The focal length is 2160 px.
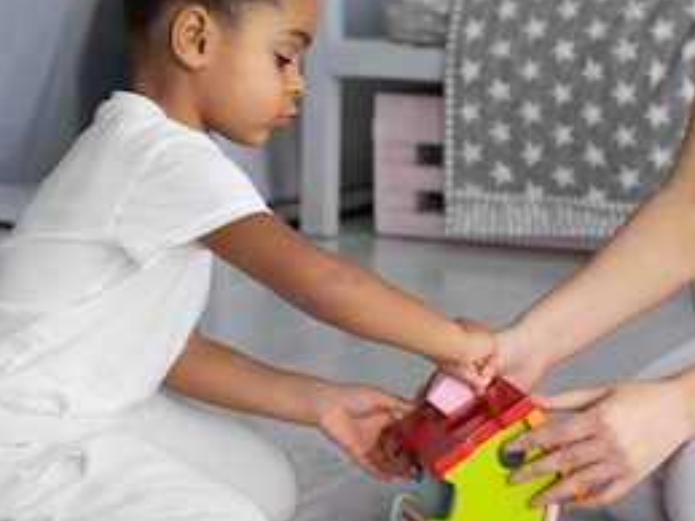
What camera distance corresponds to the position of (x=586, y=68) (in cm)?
323

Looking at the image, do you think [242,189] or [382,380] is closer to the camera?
[242,189]

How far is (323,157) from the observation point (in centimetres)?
351

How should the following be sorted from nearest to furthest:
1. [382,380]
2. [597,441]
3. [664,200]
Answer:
[597,441] → [664,200] → [382,380]

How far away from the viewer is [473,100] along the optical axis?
3333 millimetres

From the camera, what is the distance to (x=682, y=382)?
157cm

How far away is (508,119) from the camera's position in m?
3.31

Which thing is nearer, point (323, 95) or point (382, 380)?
point (382, 380)

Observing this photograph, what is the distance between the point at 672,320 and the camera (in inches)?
107

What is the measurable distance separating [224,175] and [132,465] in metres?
0.24

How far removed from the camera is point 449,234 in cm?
339

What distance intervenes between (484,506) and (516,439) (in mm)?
72

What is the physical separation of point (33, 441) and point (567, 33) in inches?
68.8

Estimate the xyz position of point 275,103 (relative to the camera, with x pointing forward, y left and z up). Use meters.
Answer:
(1.69, 0.06, 0.12)

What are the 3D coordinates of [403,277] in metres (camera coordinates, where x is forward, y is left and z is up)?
(3.09, -0.08, -0.02)

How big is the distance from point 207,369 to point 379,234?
1648 millimetres

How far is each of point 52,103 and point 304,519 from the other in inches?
84.4

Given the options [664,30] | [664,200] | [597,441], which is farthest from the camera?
[664,30]

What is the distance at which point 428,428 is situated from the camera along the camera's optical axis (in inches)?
66.5

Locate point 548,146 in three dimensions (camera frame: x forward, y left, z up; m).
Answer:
(3.29, -0.31, 0.17)

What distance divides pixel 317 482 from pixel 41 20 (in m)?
2.06

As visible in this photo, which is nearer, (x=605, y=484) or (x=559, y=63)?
(x=605, y=484)

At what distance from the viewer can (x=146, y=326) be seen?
5.60 feet
